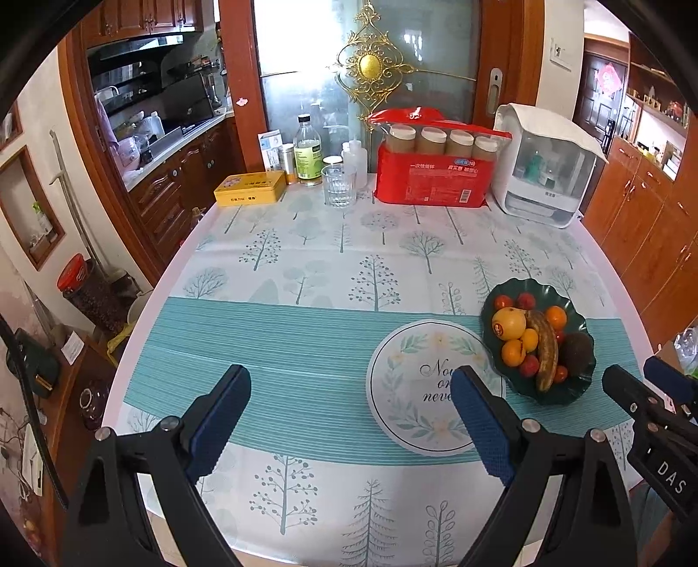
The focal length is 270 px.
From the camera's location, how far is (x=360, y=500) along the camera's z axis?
24.7 centimetres

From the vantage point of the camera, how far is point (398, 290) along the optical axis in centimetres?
44.7

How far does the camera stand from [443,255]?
1.647ft

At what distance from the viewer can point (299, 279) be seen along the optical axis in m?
0.469

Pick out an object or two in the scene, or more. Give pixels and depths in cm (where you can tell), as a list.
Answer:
- yellow tin (250,189): 61.6 cm
- white lidded appliance (548,170): 48.2 cm
- glass bottle (308,151)
- round table (183,262): 51.5 cm
- tablecloth (279,340): 39.2 cm
- drinking glass (339,184)

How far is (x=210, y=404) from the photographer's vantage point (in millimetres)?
80

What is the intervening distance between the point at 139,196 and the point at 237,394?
1488 mm

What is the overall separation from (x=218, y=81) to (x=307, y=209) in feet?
6.703

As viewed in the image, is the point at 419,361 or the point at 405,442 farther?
the point at 419,361

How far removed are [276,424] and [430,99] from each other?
82.7 centimetres

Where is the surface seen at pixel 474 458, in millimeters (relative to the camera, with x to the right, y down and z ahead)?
(162, 207, 267)

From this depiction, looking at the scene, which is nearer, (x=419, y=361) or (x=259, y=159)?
(x=419, y=361)

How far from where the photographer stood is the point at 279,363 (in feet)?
1.208

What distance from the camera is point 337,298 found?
1.443 feet

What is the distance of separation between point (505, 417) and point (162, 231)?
5.490 ft

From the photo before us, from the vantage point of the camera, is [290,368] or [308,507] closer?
[308,507]

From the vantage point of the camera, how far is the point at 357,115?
64.0cm

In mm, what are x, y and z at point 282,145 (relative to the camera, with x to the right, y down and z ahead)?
(-191, -440, 681)
